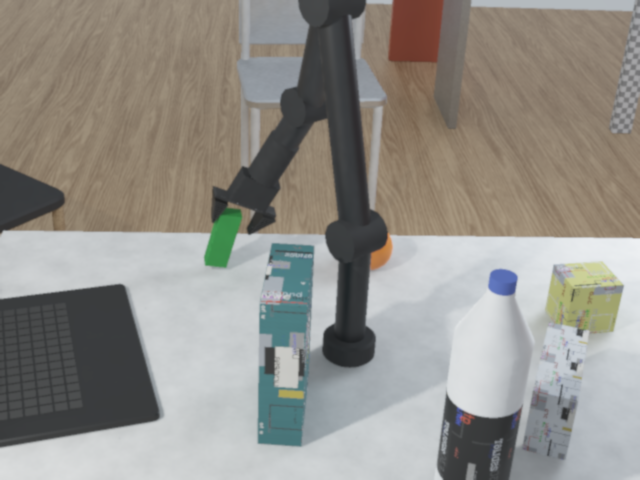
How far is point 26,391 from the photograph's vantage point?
4.158 feet

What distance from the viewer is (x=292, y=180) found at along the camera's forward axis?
3411 millimetres

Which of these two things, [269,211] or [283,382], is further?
[269,211]

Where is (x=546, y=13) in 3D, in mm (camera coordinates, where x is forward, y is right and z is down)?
(5613, 1352, -1352)

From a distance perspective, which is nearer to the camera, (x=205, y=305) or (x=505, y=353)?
(x=505, y=353)

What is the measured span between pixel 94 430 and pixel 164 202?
6.705 feet

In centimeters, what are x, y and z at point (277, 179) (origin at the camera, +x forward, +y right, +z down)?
(147.3, -6.7, -9.5)

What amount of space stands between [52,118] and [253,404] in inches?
111.41

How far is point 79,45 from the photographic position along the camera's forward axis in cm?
468.8

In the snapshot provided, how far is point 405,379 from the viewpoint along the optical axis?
1.348 m

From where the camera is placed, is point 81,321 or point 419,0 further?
point 419,0

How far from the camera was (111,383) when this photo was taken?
4.239 ft

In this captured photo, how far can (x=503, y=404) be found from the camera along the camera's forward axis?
3.386 ft

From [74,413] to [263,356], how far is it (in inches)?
11.05

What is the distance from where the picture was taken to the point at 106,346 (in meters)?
1.367

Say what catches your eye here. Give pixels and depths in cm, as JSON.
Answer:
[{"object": "block", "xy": [223, 238], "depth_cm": 154.1}, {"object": "laptop", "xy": [71, 365], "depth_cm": 132.2}]

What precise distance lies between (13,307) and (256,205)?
1.335ft

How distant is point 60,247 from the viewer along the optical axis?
163.8cm
